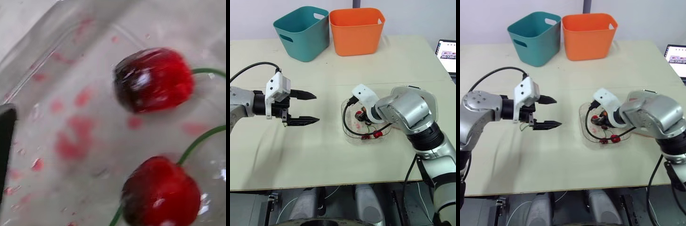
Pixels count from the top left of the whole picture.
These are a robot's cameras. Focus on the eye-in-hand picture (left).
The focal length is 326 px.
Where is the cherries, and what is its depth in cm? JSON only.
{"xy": [153, 79], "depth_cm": 12.5}
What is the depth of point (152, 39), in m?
0.141
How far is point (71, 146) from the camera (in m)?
0.139
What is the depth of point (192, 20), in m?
0.139
